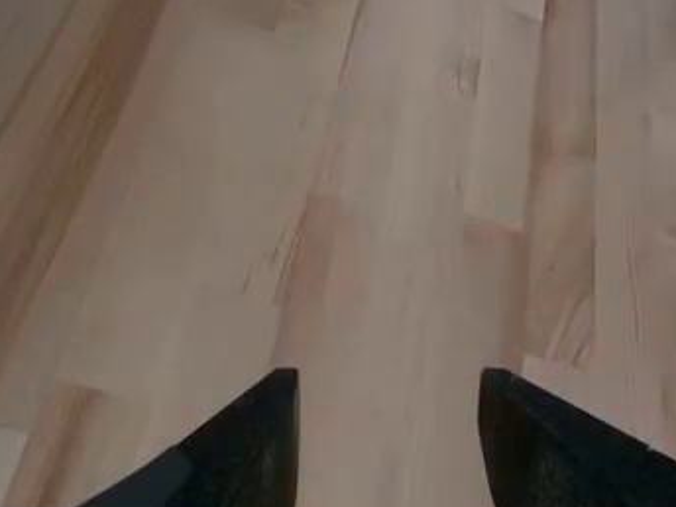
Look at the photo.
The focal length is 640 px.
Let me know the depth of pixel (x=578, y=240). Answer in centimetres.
40.5 centimetres

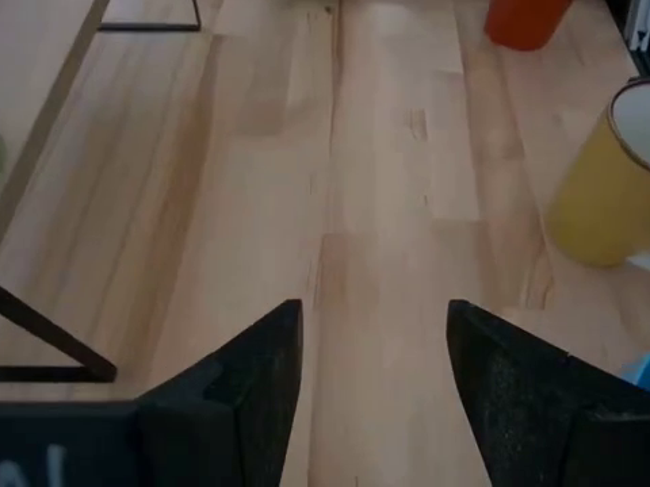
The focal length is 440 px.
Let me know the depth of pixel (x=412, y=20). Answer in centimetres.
51.1 centimetres

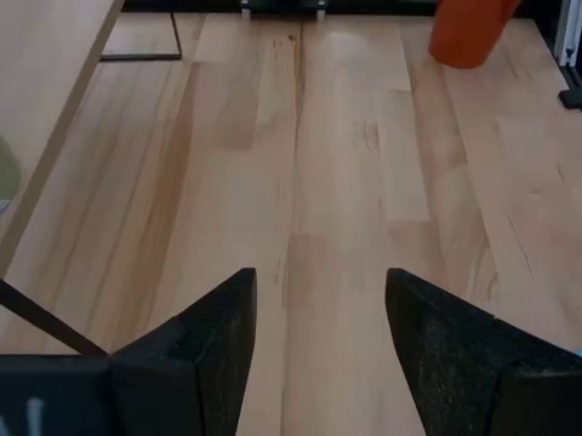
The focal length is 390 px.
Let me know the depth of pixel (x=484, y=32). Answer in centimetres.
46.0 centimetres

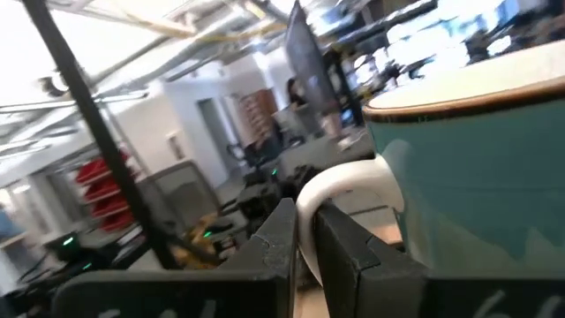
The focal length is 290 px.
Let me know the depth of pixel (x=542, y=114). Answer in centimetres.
6.4 centimetres

